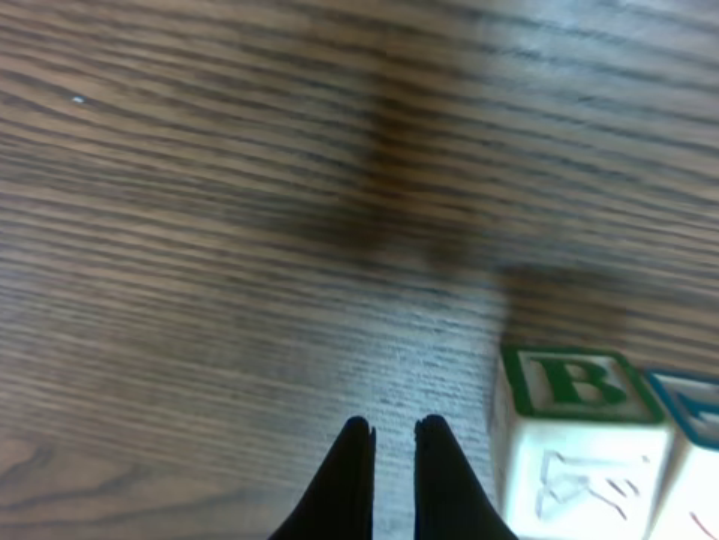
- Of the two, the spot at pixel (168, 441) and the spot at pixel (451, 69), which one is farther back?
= spot at pixel (168, 441)
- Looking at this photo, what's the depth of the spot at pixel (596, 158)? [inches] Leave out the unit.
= 3.9
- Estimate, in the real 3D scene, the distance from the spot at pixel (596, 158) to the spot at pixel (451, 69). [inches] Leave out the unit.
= 1.4
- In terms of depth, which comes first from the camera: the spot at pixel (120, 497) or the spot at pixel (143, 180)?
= spot at pixel (143, 180)
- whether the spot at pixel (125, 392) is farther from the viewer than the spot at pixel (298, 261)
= yes
